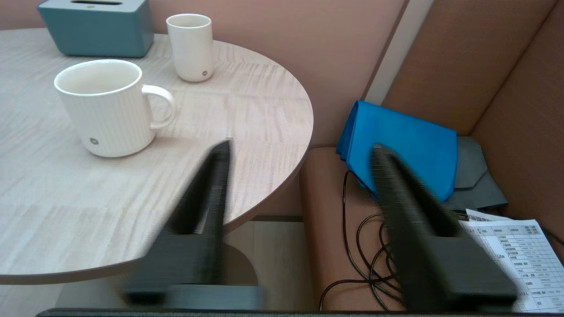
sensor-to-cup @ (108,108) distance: 0.310 m
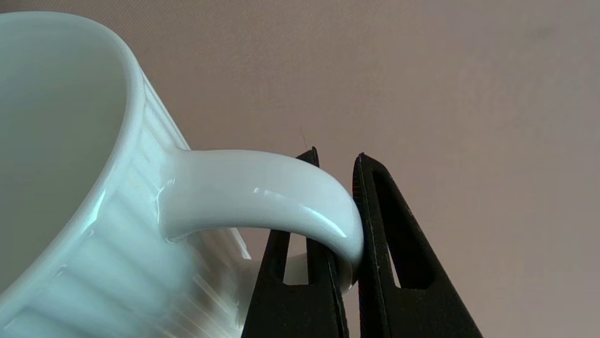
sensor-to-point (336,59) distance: 0.241 m
